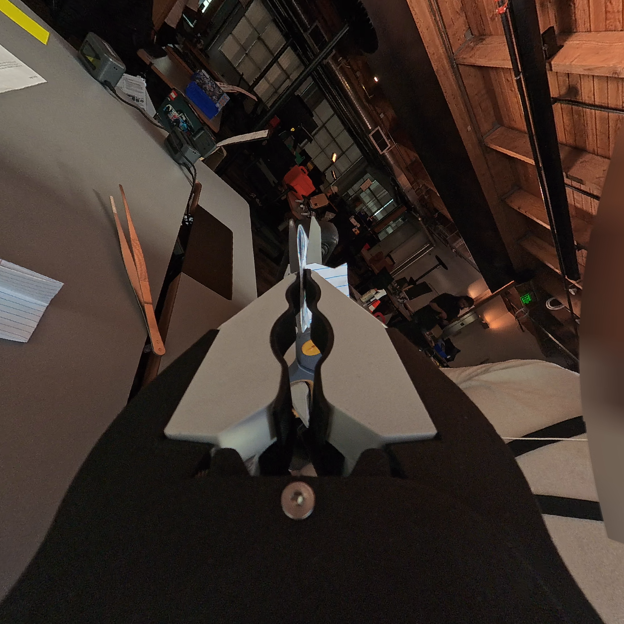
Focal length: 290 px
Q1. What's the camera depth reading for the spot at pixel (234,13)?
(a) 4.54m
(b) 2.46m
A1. a

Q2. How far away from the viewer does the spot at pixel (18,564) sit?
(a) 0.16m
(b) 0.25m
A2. a

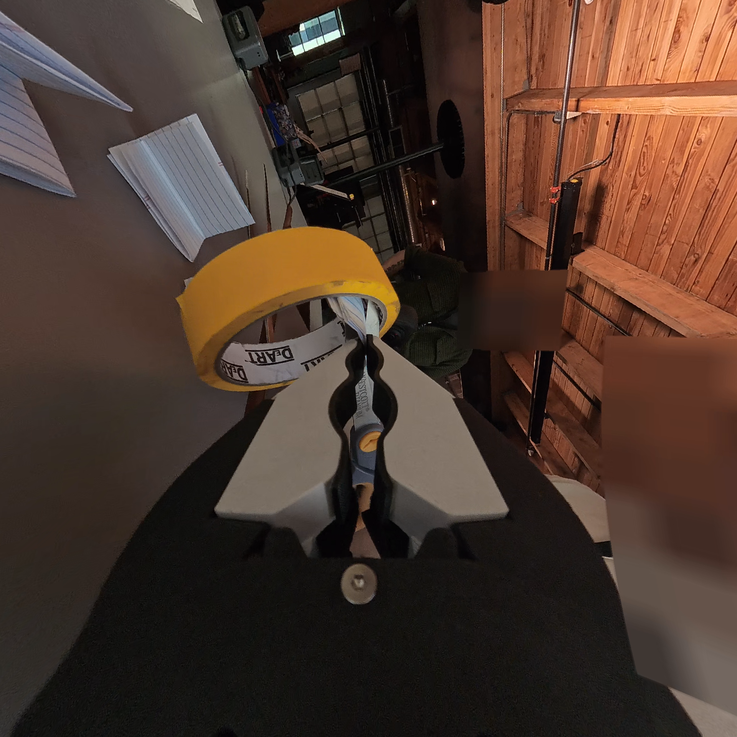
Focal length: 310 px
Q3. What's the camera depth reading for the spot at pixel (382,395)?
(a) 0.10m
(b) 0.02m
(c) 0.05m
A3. a

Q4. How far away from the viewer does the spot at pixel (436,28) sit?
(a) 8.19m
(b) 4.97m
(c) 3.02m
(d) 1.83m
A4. c

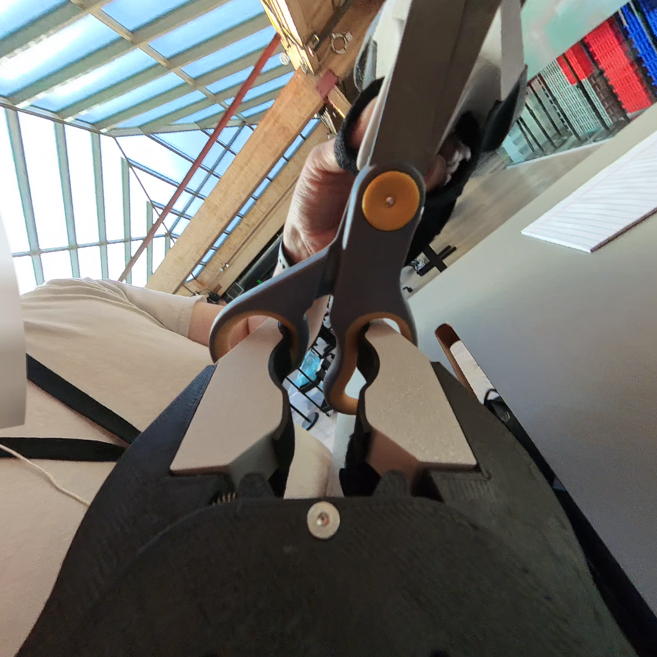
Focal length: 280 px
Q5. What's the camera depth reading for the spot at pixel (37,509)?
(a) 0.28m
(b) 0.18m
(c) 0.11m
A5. b

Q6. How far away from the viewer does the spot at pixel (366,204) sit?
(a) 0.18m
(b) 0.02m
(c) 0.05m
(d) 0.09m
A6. d

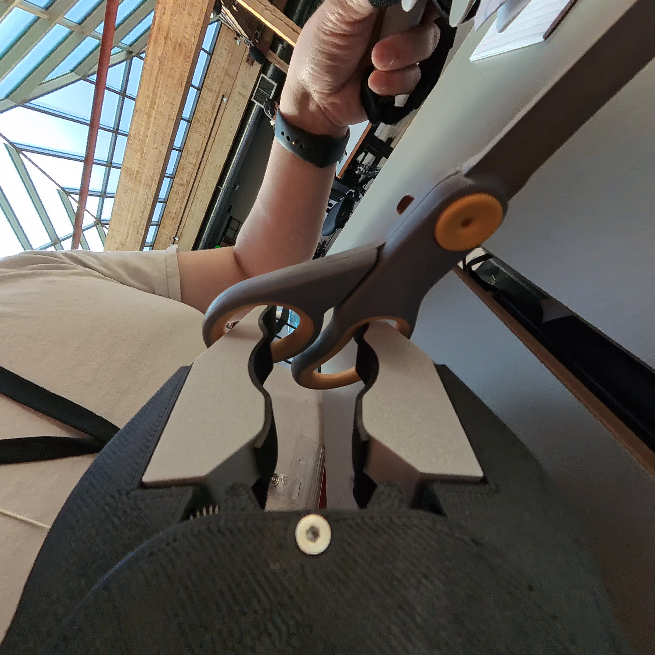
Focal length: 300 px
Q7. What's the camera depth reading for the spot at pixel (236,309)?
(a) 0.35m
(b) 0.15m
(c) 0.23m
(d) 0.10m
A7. d

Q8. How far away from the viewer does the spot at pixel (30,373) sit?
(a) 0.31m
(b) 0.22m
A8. b

